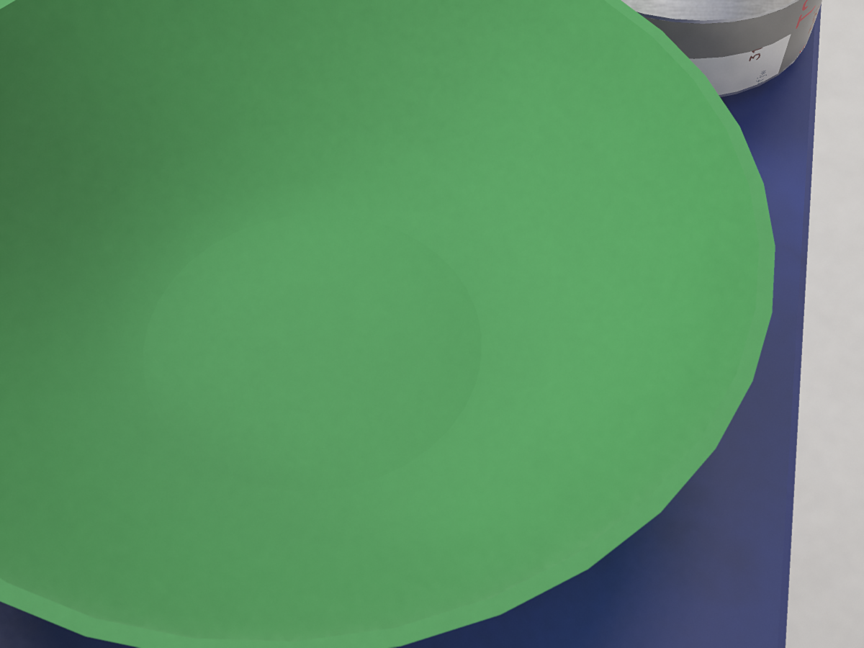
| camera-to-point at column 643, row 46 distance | 26.6cm. |
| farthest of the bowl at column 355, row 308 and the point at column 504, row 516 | The bowl at column 355, row 308. |
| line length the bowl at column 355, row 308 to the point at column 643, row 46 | 8.7cm. |
